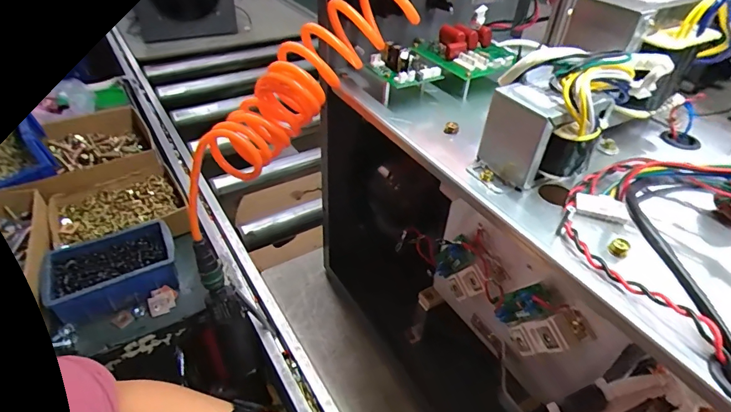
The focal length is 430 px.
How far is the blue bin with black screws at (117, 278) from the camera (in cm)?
52.9
